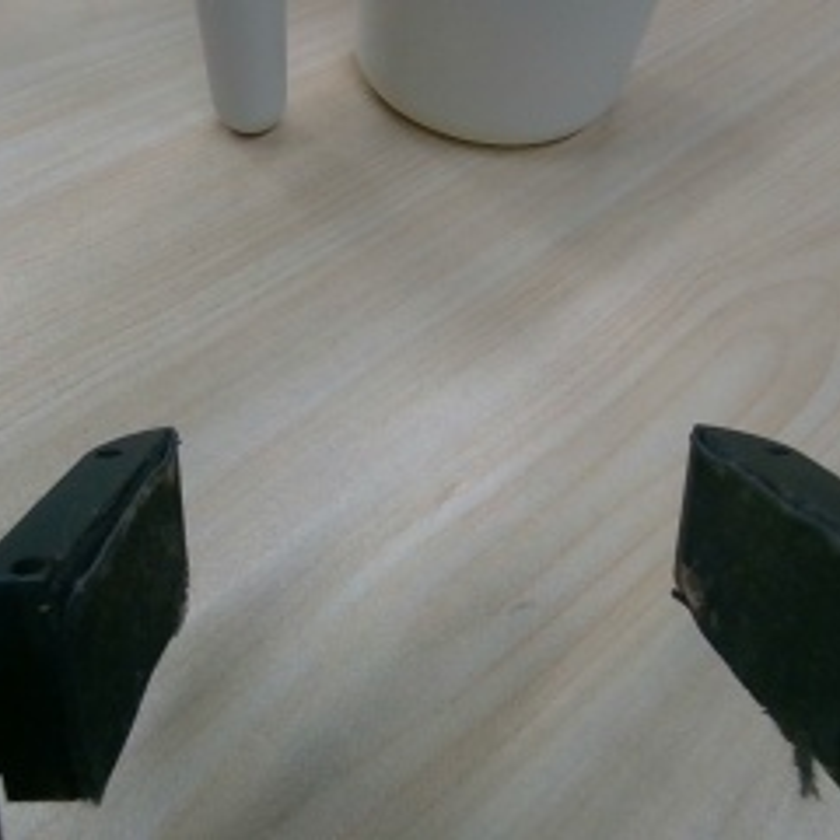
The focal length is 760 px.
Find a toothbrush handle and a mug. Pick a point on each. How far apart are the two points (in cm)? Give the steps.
Toothbrush handle: at (246, 113), depth ≈ 17.5 cm
Mug: at (502, 71), depth ≈ 16.9 cm
Gap across the image ≈ 5.8 cm
Depth gap = 17.5 − 16.9 = 0.6 cm
Straight-line distance = √(gap across the image² + depth gap²) = √(5.8² + 0.6²) = 5.8 cm
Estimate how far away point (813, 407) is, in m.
0.153
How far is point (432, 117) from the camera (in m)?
0.183
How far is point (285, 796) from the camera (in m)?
0.108
